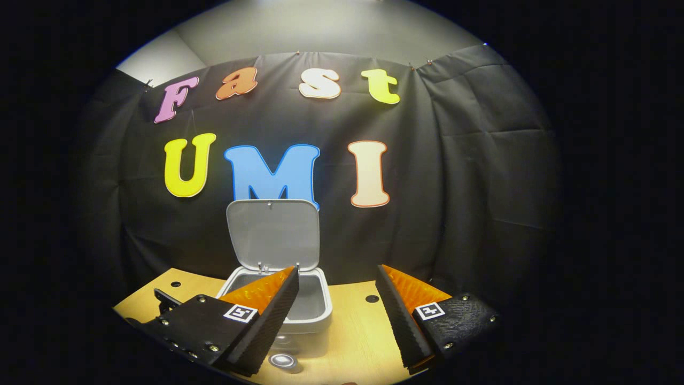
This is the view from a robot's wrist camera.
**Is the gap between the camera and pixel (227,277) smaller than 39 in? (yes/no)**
Yes.

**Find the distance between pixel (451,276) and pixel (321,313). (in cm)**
About 73.2 cm.

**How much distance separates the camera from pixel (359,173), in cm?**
About 65.4 cm.

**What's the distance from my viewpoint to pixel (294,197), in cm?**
About 59.7 cm.

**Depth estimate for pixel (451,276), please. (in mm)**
About 613 mm.

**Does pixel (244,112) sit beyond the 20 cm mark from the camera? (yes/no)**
Yes.

